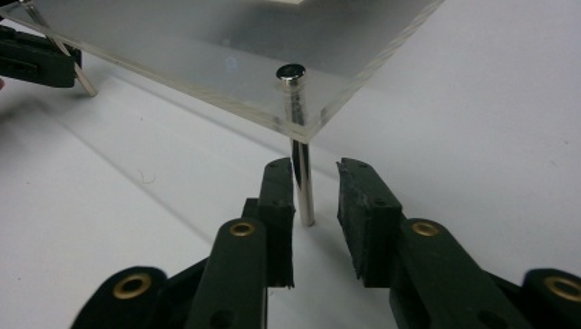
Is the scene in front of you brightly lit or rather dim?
Rather dim
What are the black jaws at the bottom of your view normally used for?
Gripping and holding objects
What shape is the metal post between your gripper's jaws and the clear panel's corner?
A thin, straight cylinder
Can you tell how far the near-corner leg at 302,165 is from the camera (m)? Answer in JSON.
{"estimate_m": 0.090}
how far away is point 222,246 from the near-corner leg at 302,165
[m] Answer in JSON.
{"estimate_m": 0.036}
